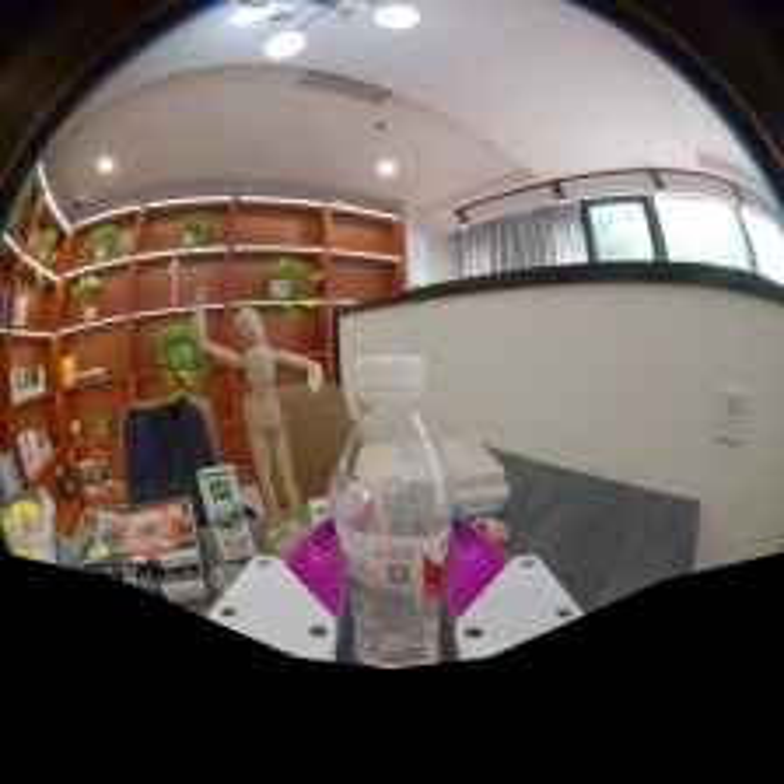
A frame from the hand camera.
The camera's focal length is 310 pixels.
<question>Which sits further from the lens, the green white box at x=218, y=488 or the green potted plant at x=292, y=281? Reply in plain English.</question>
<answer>Between the green white box at x=218, y=488 and the green potted plant at x=292, y=281, the one that lies farther from the camera is the green potted plant.</answer>
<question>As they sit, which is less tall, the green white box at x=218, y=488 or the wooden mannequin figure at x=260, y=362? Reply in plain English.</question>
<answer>The one that's less tall is the green white box.</answer>
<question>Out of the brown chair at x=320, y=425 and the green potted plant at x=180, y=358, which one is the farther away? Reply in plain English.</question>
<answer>In this photo, of the brown chair at x=320, y=425 and the green potted plant at x=180, y=358, the more distant one is the green potted plant.</answer>
